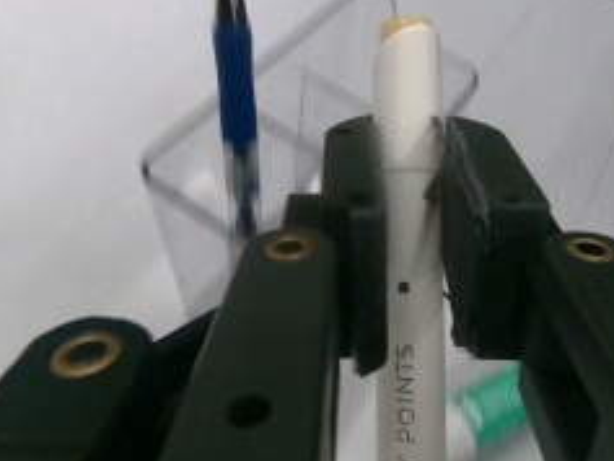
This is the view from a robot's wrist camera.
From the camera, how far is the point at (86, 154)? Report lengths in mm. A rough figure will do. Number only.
299
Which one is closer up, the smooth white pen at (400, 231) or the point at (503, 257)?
point at (503, 257)
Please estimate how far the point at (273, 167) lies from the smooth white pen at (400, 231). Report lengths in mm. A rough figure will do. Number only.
110
